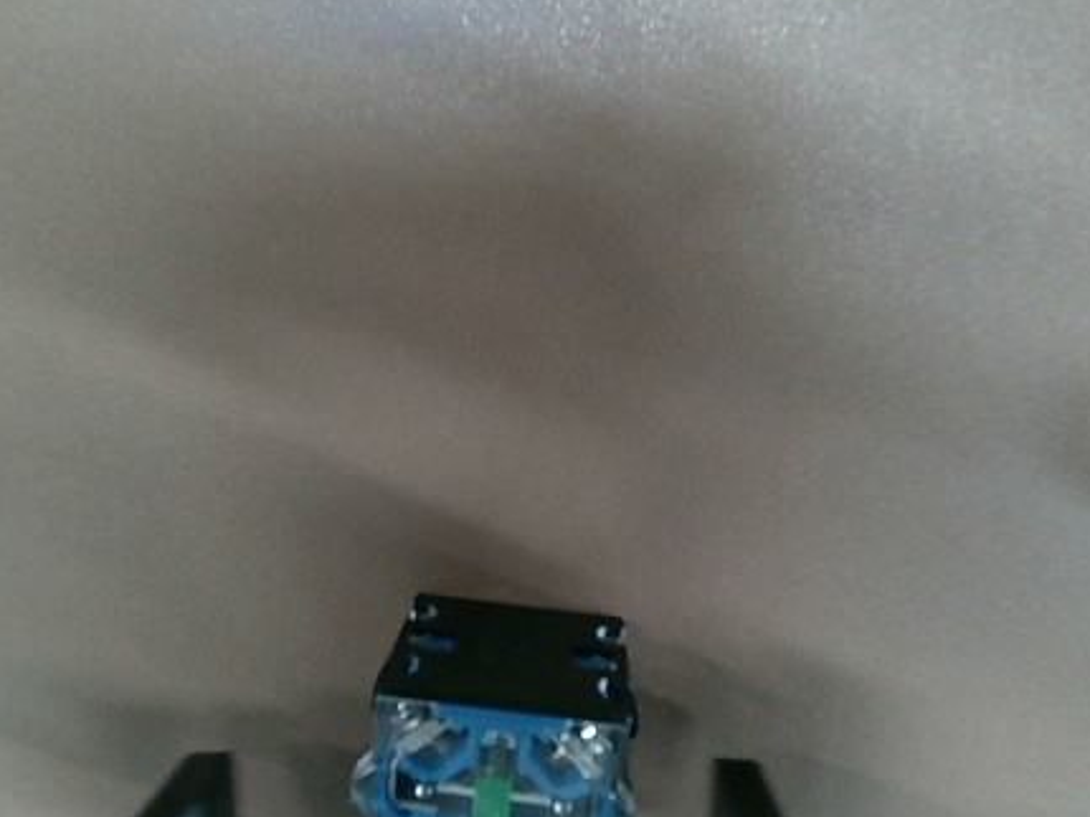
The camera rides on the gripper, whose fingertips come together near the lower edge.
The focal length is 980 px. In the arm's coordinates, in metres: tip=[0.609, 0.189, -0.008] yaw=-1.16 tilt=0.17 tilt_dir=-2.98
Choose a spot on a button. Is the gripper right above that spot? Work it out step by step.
Button: at (490, 803)
Going straight down, the gripper lands at: (481, 795)
Offset right in the image: about 0.004 m
Offset up in the image: about 0.022 m
Image right, in the arm's axes = (cos(yaw), sin(yaw)) = (cos(-1.16), sin(-1.16)) = (0.399, -0.917)
Image up, in the arm's axes = (-sin(yaw), cos(yaw)) = (0.917, 0.399)
Move = offset right * image right + offset up * image up = 0.004 * (0.399, -0.917) + 0.022 * (0.917, 0.399) = (0.022, 0.005) m
New position = tip + move = (0.609, 0.189) + (0.022, 0.005) = (0.631, 0.194) m
Length of the move = sqrt(0.022^2 + 0.005^2) = 0.023 m
Lined up (within 0.02 m)? 0.023 >= 0.02, so no
